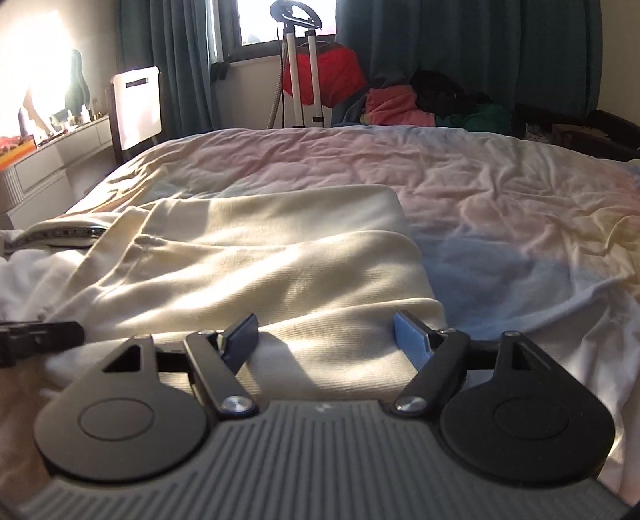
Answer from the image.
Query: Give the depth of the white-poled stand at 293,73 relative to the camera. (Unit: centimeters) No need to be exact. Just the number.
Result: 101
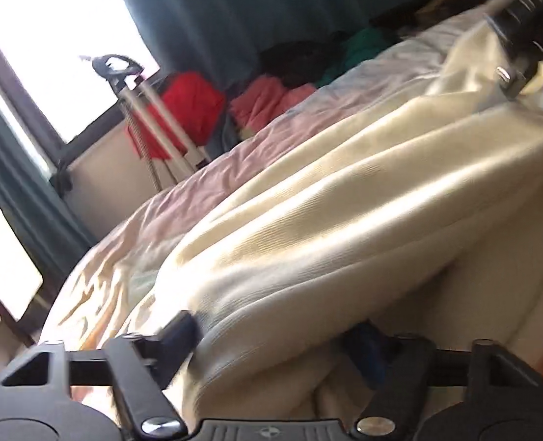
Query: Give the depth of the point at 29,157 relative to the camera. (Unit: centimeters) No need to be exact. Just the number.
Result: 154
